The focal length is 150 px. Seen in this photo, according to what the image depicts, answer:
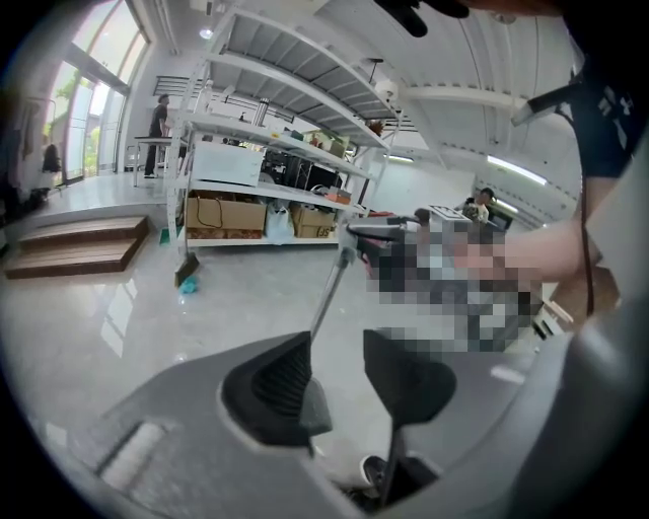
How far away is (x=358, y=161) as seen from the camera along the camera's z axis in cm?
179.7

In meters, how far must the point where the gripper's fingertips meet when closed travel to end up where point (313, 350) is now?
0.591

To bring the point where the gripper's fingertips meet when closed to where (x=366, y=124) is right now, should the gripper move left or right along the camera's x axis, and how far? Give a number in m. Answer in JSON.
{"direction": "right", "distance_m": 0.404}

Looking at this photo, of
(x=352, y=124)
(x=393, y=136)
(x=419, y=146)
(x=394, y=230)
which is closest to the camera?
(x=394, y=230)

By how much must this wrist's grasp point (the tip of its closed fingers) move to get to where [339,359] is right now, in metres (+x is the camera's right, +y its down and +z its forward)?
(0.026, 0.375, 0.476)

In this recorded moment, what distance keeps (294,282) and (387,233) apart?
2.928ft

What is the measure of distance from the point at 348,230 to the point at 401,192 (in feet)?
16.692

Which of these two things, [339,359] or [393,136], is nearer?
[339,359]

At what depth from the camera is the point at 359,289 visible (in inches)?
42.95

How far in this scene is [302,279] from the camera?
105.4 cm

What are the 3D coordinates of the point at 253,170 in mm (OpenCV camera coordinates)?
(-501, -568, 844)

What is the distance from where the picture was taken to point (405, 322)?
2.936 ft

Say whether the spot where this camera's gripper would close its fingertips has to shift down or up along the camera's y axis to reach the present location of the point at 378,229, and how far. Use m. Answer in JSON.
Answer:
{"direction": "up", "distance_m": 0.093}

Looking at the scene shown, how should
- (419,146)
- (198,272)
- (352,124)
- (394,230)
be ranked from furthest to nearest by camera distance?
(419,146) → (352,124) → (198,272) → (394,230)

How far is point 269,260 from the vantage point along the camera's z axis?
3.792 ft

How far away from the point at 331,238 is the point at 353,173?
2.572 ft

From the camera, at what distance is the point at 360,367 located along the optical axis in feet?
1.887

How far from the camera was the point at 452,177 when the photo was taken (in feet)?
11.120

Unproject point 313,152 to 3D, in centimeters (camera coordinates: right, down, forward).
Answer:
(-12.9, -79.8, 100.9)

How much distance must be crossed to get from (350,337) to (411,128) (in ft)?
16.283

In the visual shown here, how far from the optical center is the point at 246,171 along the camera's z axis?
2.710 ft

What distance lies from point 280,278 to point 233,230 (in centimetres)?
47.8

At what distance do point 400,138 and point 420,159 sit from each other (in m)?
0.954

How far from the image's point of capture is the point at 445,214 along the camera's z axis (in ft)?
0.606

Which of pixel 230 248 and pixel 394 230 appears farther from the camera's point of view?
pixel 230 248

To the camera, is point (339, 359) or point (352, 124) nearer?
point (339, 359)

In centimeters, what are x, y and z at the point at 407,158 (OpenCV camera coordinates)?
(236.6, -313.9, 399.9)
